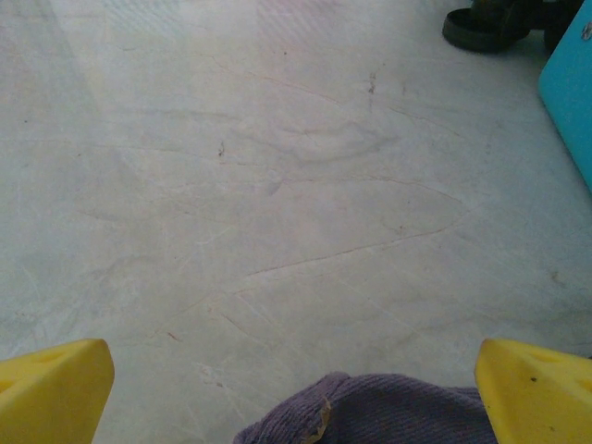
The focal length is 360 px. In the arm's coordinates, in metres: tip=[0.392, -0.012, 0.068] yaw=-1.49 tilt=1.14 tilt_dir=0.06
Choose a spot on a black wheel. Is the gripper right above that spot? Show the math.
Black wheel: at (476, 27)
Where the gripper would land: (288, 394)
Offset right in the picture ≈ 0.144 m
Offset up in the picture ≈ 0.259 m
Picture right, in the arm's axes = (cos(yaw), sin(yaw)) = (cos(-1.49), sin(-1.49)) = (0.081, -0.997)
Picture up, in the arm's axes = (-sin(yaw), cos(yaw)) = (0.997, 0.081)
Move = offset right × picture right + offset up × picture up = 0.144 × (0.081, -0.997) + 0.259 × (0.997, 0.081) = (0.270, -0.123) m
Goal = tip + move = (0.392, -0.012) + (0.270, -0.123) = (0.662, -0.135) m
Length of the move = √(0.270² + (-0.123)²) = 0.297 m
Lined up (within 0.02 m)? 0.297 ≥ 0.02, so no
